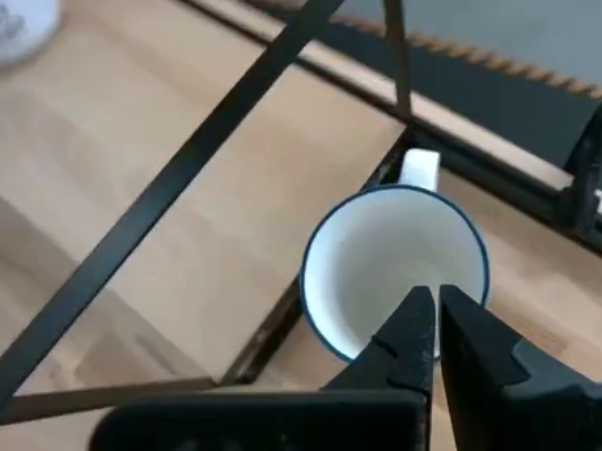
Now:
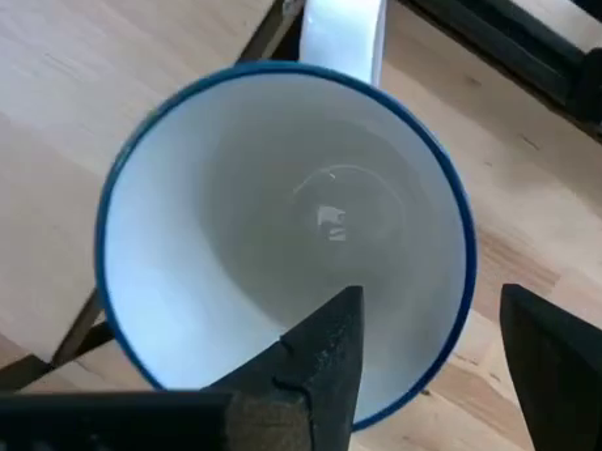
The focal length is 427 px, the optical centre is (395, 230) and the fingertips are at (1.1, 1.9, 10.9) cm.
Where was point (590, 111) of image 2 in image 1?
[567, 223]
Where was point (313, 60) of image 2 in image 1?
[406, 183]
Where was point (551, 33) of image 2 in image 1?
[538, 181]
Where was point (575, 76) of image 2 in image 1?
[554, 203]
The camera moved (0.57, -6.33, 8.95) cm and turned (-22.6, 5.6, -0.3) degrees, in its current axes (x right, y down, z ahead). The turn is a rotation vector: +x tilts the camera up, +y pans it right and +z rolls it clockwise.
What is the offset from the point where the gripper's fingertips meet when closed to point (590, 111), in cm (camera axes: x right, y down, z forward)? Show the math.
Match in image 1: (567, 223)
Lens distortion: small
Without the rotation = (567, 223) rotated by (22.6, -5.6, 0.3) degrees = (533, 48)
Parallax in y = 48 − 111 = -63 px
Pixels from centre = 48 − 230 = -182 px
Depth = (focal length × move down − pixels from centre × move ahead) ÷ parallax = (427 × (-6.33) − (-182) × 8.95) ÷ (-63) = (-2702.91 − (-1628.9)) ÷ (-63) = -1074.01 ÷ (-63) = 17.0 cm
Right of the camera = (x − centre x) × depth ÷ focal length = (590 − 395) × 17.0 ÷ 427 = 7.8 cm
Down from the camera = (y − centre y) × depth ÷ focal length = (111 − 230) × 17.0 ÷ 427 = -4.7 cm
From the fingertips = (right, down, depth) − fingertips = (7.8, -4.7, 17.0) − (1.1, 1.9, 10.9) = (6.7, -6.6, 6.1) cm
Between the fingers? no
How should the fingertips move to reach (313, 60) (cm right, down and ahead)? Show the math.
Match in image 1: (406, 183)
Lens distortion: small
Without the rotation = (406, 183) rotated by (22.6, -5.6, 0.3) degrees = (363, -6)
Parallax in y = -6 − 60 = -66 px
Pixels from centre = -6 − 230 = -236 px
Depth = (focal length × move down − pixels from centre × move ahead) ÷ parallax = (427 × (-6.33) − (-236) × 8.95) ÷ (-66) = (-2702.91 − (-2112.2)) ÷ (-66) = -590.71 ÷ (-66) = 9.0 cm
Right of the camera = (x − centre x) × depth ÷ focal length = (313 − 395) × 9.0 ÷ 427 = -1.7 cm
Down from the camera = (y − centre y) × depth ÷ focal length = (60 − 230) × 9.0 ÷ 427 = -3.6 cm
From the fingertips = (right, down, depth) − fingertips = (-1.7, -3.6, 9.0) − (1.1, 1.9, 10.9) = (-2.8, -5.5, -1.9) cm
Between the fingers? no
